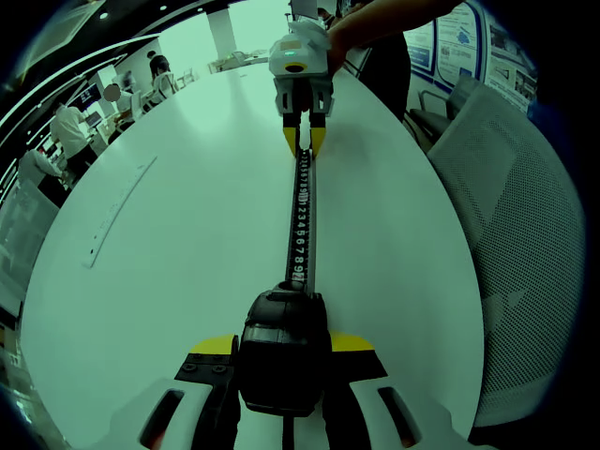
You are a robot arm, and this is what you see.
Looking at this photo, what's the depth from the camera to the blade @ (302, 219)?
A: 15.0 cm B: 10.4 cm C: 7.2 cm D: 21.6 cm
D

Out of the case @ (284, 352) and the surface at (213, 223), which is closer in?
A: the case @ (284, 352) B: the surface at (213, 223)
A

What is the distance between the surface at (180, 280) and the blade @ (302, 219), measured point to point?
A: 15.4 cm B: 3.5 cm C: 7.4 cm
A

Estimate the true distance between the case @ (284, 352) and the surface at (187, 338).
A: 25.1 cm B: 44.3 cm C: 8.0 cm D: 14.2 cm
D

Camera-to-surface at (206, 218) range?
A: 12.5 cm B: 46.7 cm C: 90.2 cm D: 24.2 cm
D

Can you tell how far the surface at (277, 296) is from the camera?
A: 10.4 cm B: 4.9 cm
A

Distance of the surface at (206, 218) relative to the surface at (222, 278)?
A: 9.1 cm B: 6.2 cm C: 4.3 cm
A

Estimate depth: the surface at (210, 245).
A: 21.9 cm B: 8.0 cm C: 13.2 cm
A

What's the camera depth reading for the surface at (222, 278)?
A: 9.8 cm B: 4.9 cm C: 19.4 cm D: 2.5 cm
C

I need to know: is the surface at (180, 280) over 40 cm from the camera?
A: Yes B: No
B

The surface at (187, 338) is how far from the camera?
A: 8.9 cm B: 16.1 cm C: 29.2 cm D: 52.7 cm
B

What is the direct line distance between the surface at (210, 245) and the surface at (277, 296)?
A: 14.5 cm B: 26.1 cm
A

